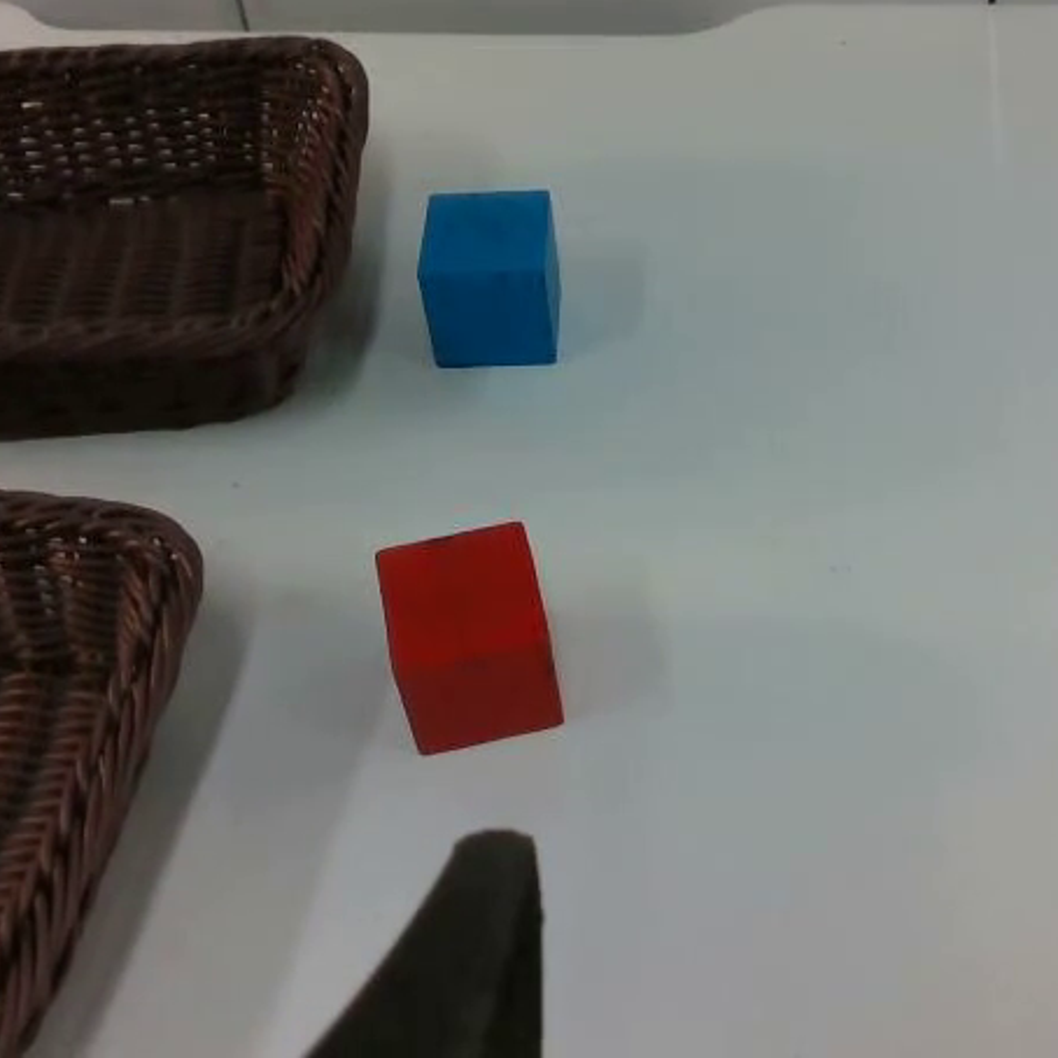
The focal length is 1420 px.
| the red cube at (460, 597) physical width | 1.9 inches |
